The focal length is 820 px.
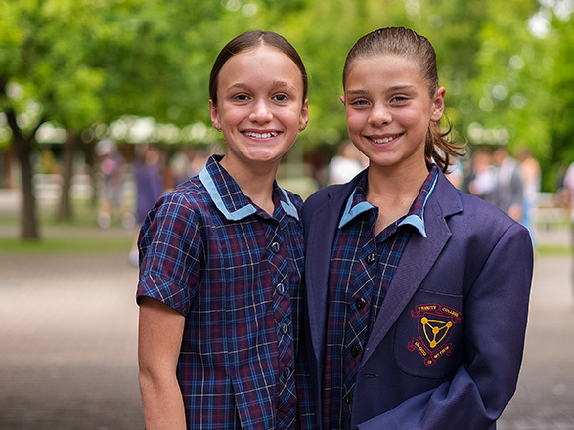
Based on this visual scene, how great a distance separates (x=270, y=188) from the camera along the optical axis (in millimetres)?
2272

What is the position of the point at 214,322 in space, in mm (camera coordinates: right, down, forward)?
(-183, 273, 2065)

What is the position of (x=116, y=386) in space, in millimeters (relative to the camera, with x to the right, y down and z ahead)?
(-1370, 1382, 6596)

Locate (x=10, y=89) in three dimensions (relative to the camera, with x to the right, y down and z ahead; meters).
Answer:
(-5.40, -2.45, 16.02)

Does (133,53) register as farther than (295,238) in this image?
Yes

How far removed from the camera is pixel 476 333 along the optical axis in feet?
6.53

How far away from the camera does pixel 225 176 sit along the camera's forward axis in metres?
2.20

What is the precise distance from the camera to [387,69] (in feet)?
6.87

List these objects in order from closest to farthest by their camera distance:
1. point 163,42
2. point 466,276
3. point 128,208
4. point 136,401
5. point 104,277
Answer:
point 466,276 < point 136,401 < point 104,277 < point 163,42 < point 128,208

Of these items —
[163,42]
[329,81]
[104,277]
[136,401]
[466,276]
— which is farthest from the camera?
[329,81]

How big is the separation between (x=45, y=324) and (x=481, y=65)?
25483mm

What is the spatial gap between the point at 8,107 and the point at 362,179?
1413cm

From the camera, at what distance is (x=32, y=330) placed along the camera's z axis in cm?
864

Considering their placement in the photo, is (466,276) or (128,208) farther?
(128,208)

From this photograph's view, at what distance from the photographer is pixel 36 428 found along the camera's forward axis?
5592 mm

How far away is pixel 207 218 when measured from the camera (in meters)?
2.06

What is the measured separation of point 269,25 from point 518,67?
46.2 feet

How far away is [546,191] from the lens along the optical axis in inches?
1373

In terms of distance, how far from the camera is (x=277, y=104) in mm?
2159

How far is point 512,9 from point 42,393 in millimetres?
31447

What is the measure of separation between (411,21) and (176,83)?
56.5ft

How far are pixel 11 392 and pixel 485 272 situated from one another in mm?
5301
